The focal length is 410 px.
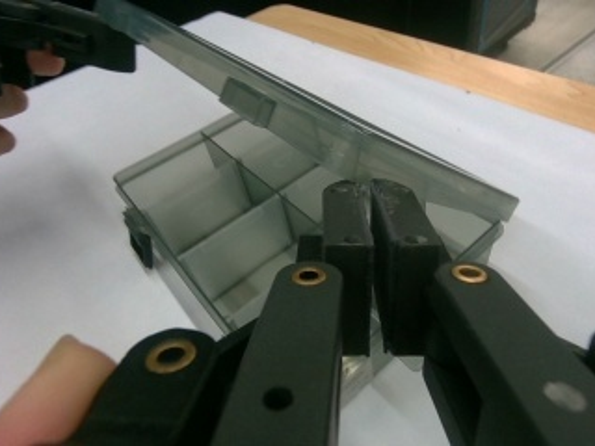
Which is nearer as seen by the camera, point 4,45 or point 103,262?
point 4,45

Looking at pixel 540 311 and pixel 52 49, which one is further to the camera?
pixel 52 49

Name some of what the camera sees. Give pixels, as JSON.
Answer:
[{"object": "dividers", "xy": [222, 214]}]

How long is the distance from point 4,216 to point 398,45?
41.8 cm

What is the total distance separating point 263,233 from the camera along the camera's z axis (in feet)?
0.757

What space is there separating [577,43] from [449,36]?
829 mm

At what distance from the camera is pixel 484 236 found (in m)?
0.180

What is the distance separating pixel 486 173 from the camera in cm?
26.6

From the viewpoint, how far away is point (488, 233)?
0.181m

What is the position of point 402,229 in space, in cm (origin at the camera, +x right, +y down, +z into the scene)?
(2.1, 0.1, 8.0)

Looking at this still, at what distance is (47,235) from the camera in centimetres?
30.5

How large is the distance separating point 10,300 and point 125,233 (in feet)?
0.248

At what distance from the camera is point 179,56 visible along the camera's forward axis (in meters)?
0.191

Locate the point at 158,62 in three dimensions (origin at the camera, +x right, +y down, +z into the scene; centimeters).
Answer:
(-16.0, -18.8, 48.8)

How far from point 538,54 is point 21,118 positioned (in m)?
1.944

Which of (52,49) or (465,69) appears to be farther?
(465,69)

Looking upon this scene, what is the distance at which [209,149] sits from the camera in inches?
11.05

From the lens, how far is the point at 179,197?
0.807ft
